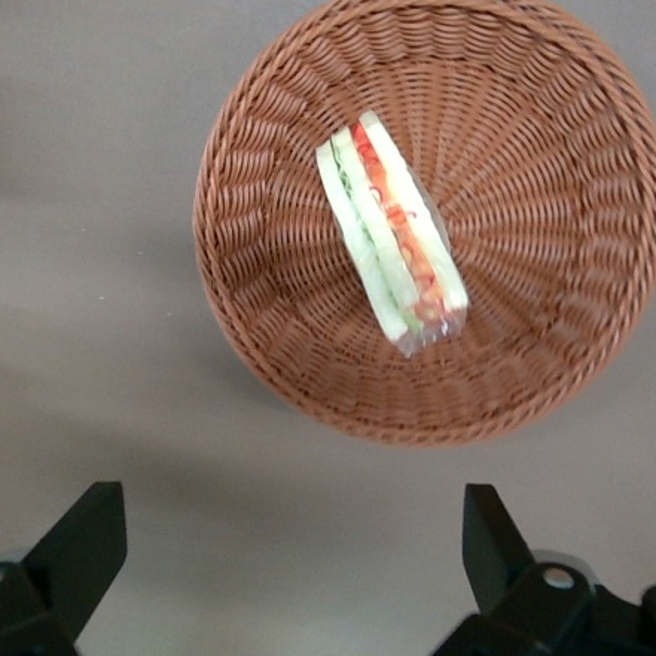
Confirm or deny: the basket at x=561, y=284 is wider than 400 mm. no
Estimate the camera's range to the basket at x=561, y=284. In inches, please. 16.0 in
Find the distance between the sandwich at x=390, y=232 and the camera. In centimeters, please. 31.9 cm
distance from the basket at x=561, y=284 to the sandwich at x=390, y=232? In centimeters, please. 15.7 cm
